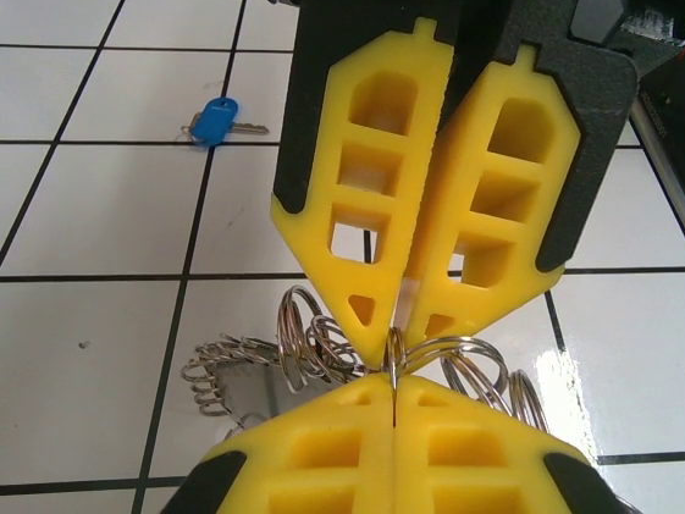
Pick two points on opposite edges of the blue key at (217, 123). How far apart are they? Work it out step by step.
Physical size: about 2.4 cm
Endpoints: (201, 112), (229, 131)
Size in the image = sqrt((229 - 201)^2 + (131 - 112)^2) = 34 px
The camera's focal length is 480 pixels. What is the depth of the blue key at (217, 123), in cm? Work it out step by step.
Depth = focal length * physical size / size in the image = 480 * 2.4 / 34 = 33.9 cm
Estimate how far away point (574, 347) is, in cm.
25.4
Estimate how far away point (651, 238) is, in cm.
29.8
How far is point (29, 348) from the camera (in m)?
0.234
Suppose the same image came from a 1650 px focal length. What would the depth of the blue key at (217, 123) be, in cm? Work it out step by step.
Depth = focal length * physical size / size in the image = 1650 * 2.4 / 34 = 116.5 cm
